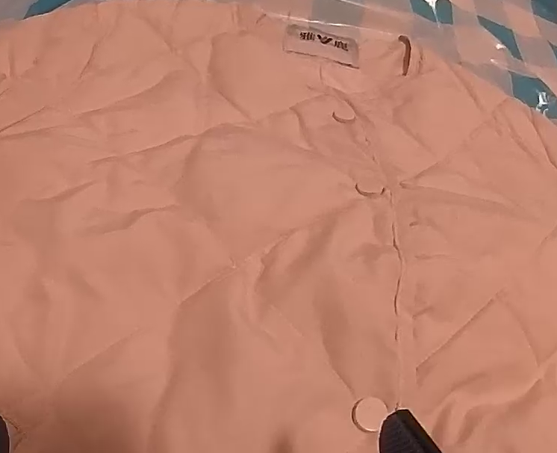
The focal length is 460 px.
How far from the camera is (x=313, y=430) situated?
0.15m

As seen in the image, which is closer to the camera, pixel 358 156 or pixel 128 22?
pixel 358 156

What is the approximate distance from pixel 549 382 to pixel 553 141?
0.858 ft

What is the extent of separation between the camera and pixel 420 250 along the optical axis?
223mm

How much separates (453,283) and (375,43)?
27.0cm

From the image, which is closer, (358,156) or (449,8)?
(358,156)

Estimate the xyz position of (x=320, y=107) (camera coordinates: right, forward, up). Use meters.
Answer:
(0.030, 0.304, 0.080)

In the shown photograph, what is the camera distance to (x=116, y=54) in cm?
28.6

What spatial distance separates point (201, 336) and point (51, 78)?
199 millimetres

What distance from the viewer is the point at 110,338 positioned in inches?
6.03

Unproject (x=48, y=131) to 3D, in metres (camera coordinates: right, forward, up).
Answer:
(-0.119, 0.220, 0.054)

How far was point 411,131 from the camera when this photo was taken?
1.035 feet

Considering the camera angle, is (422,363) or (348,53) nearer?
(422,363)

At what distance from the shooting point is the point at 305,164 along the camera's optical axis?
0.800 feet

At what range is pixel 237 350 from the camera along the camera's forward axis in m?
0.16

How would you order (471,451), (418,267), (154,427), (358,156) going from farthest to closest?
(358,156) > (418,267) > (471,451) > (154,427)

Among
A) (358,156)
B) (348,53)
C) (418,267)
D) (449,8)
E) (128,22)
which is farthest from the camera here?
(449,8)

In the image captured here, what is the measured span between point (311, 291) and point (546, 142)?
0.31 metres

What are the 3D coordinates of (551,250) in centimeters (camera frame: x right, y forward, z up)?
(17.5, 25.6, -0.9)

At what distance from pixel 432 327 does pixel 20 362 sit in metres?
0.17

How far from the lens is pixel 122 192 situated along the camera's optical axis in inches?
7.88

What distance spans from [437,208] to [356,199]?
0.06 meters

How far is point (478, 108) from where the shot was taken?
1.201 ft
